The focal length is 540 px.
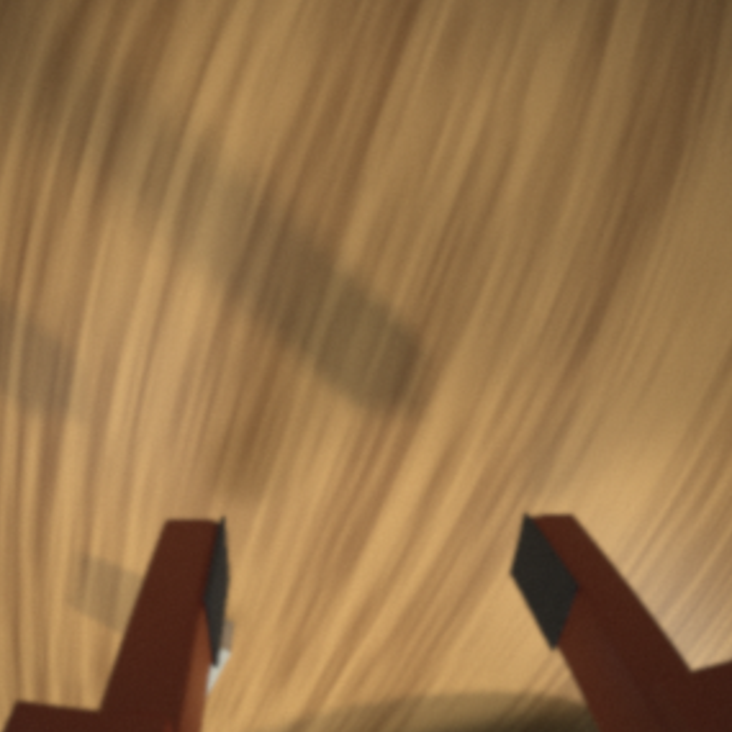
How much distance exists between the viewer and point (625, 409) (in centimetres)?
14.4

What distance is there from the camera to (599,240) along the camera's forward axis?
0.423 ft

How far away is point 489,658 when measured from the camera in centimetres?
16.6

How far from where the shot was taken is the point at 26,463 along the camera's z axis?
0.125m

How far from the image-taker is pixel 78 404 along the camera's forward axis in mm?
123

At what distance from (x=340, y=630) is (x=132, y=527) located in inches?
2.86

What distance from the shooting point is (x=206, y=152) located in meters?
0.112

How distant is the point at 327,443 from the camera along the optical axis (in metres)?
0.135

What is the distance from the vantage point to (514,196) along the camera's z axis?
123 millimetres

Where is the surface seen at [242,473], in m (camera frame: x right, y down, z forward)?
(-0.032, 0.028, 0.134)

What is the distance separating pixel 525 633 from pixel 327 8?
0.635 ft

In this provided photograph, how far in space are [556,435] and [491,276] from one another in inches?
1.90

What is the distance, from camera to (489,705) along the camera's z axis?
17.5cm

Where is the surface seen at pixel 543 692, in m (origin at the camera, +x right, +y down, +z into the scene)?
(0.075, 0.125, 0.177)

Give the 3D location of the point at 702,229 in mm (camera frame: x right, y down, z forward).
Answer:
(96, -43, 131)
